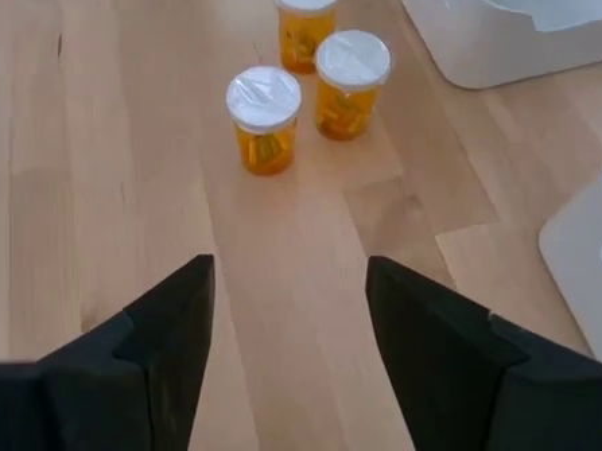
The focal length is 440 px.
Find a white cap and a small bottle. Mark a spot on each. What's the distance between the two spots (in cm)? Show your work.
White cap: pixel (354, 62), depth ≈ 26.4 cm
Small bottle: pixel (261, 98), depth ≈ 25.7 cm
Difference in the image plane ≈ 6.1 cm
Depth difference = 26.4 - 25.7 = 0.7 cm
Straight-line distance = sqrt(difference in the image plane^2 + depth difference^2) = sqrt(6.1^2 + 0.7^2) = 6.1 cm
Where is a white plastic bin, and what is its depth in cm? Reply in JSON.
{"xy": [516, 22], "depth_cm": 26.9}
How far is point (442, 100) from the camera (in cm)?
32.9
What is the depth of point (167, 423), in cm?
7.2
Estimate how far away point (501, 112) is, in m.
0.321
